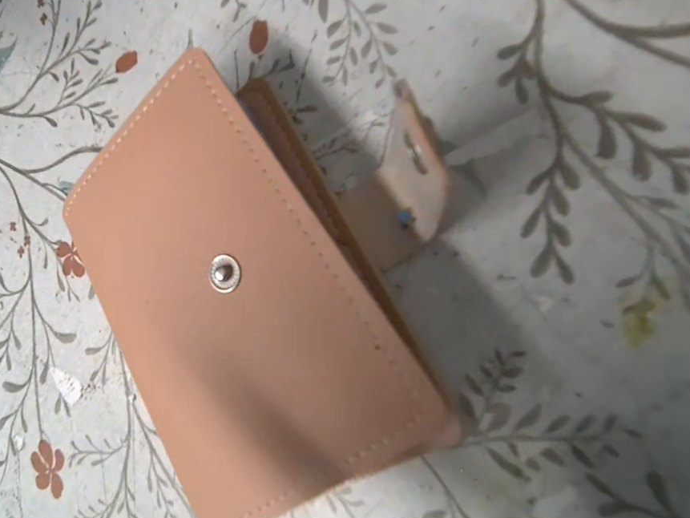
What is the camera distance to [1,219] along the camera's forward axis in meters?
0.183

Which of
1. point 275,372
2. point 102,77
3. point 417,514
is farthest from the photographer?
point 102,77

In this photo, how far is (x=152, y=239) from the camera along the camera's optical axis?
0.132 meters

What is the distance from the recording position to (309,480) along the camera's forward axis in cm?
12.5

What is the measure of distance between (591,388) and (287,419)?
66 mm

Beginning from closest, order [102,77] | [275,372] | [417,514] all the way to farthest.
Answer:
[275,372] → [417,514] → [102,77]

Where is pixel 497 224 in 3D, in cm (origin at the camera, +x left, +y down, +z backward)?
(-3.3, -0.8, -14.4)

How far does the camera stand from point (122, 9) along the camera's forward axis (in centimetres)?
17.2

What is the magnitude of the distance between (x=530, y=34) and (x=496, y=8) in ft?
0.033

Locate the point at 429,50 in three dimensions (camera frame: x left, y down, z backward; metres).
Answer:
(-0.019, -0.049, -0.149)

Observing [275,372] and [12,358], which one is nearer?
[275,372]

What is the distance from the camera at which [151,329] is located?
135 millimetres

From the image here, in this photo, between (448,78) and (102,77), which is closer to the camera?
(448,78)

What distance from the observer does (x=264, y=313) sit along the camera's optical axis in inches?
4.74

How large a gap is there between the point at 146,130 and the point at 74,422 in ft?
0.342

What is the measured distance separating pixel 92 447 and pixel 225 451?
7.1cm

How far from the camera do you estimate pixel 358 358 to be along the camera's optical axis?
11.6cm

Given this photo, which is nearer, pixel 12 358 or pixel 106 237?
pixel 106 237

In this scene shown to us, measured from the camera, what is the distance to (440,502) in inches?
5.68

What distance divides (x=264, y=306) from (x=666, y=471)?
3.41 inches

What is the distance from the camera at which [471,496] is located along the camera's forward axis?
0.143 metres

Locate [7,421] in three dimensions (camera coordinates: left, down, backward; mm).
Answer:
(128, 59, -180)

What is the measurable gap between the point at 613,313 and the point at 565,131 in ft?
0.126
